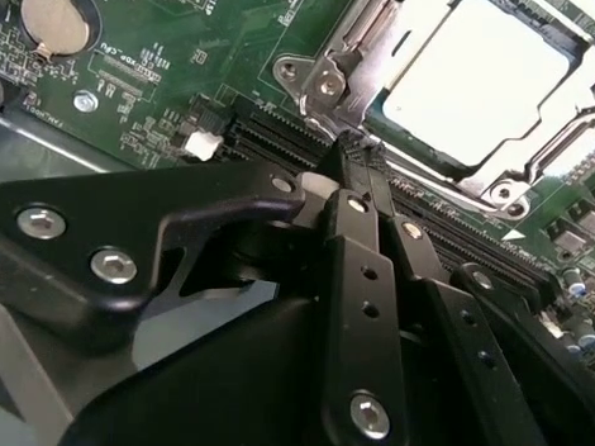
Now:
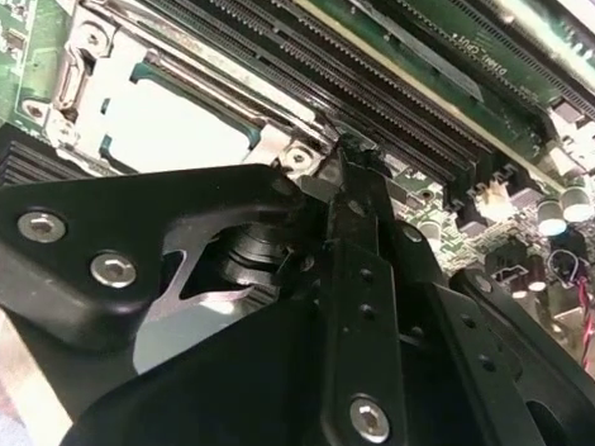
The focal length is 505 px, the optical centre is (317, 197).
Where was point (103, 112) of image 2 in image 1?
[394, 52]
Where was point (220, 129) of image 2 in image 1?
[542, 55]
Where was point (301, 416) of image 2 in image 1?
on the gripper
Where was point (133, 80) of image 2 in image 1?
[453, 1]
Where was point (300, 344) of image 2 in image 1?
on the gripper
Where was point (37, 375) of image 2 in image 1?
on the gripper
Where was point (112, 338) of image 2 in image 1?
on the gripper
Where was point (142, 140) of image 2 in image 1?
[435, 84]
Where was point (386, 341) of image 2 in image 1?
on the gripper
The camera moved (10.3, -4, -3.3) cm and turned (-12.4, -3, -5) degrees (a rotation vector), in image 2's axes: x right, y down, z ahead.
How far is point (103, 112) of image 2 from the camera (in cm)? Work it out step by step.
In image 1: (394, 52)
Lens distortion: small
With the camera's turn undone = (394, 52) rotated by (12.4, 3, 5) degrees = (449, -69)
Shift in x = 449 - 103 = 346 px
Pixels from centre = 449 - 317 = 132 px
Depth = (focal length · move right - pixels from centre · move ahead) / shift = (505 · 10.3 - 132 · (-3.3)) / 346 = (5201.5 - (-435.6)) / 346 = 5637.1 / 346 = 16.3 cm
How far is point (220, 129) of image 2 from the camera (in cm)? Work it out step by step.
In image 1: (542, 55)
Lens distortion: small
With the camera's turn undone = (542, 55) rotated by (12.4, 3, 5) degrees = (614, -54)
Shift in x = 614 - 220 = 394 px
Pixels from centre = 614 - 317 = 297 px
Depth = (focal length · move right - pixels from centre · move ahead) / shift = (505 · 10.3 - 297 · (-3.3)) / 394 = (5201.5 - (-980.1)) / 394 = 6181.6 / 394 = 15.7 cm
